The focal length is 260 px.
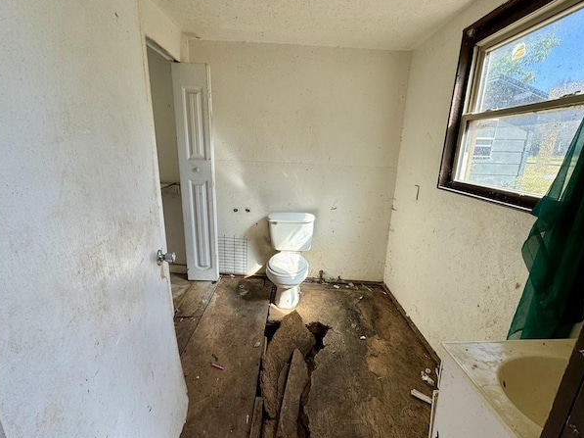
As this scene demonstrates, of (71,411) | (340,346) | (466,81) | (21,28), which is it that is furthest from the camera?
(340,346)

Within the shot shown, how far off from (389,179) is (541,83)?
1.30 m

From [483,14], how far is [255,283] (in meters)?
2.51

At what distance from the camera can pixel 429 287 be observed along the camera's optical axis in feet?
5.89

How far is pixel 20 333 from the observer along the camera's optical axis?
0.43m

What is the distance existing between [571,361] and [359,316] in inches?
72.6

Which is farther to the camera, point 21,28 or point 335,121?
point 335,121

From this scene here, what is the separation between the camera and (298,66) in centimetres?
218

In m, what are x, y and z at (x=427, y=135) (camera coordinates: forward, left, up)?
(1.89, -1.00, 0.61)

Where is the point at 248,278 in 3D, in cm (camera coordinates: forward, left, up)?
(262, 44, -62)

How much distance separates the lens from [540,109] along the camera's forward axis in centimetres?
111

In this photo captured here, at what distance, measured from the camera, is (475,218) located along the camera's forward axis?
139 cm

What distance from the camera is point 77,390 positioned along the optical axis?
571mm

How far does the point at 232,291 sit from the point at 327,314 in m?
0.90

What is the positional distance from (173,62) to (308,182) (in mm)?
1459

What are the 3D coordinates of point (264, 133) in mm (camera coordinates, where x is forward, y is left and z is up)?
(2300, 248, 764)

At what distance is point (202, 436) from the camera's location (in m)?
1.22

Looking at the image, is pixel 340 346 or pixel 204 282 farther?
pixel 204 282

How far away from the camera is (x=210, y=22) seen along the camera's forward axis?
1820 mm

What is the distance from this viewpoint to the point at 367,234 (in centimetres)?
253

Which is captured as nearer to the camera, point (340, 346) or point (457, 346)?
point (457, 346)

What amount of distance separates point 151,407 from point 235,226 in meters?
1.71

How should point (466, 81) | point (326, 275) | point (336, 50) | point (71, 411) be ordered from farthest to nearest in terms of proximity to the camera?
point (326, 275) → point (336, 50) → point (466, 81) → point (71, 411)
